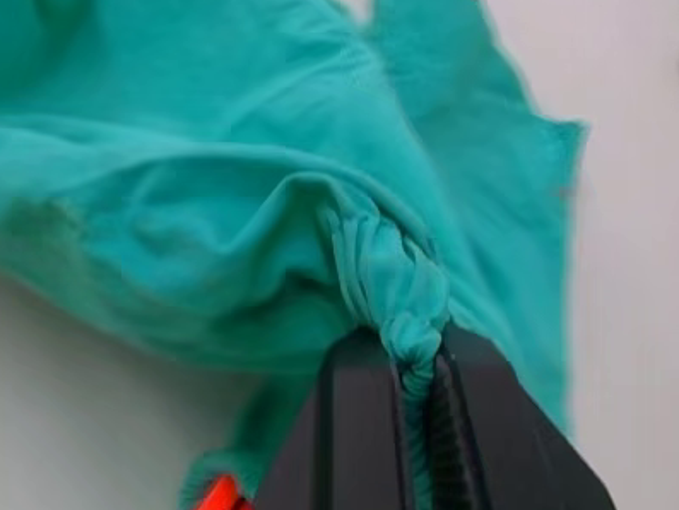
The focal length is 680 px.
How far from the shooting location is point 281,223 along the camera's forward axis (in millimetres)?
104

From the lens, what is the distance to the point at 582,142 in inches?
14.36

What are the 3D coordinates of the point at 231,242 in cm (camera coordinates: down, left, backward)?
(-0.2, 1.7, -10.6)

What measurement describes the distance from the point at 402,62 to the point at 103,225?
0.756 ft

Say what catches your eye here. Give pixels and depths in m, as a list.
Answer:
- gathered waistband [392,288]: 0.092 m

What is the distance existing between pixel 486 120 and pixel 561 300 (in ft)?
0.30

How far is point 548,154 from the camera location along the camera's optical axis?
1.037 feet

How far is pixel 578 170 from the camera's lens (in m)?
0.36

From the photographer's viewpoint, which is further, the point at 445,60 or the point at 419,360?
the point at 445,60

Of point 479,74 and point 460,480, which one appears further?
point 479,74

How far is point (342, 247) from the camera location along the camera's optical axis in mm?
98

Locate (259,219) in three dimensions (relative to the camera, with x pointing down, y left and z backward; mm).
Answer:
(-5, 12, -104)

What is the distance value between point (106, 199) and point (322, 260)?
0.121 feet

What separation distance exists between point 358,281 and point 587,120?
32.2 centimetres

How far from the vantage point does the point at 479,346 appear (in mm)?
86

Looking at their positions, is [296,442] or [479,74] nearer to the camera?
[296,442]

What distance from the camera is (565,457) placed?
0.07 m

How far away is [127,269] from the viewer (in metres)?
0.11
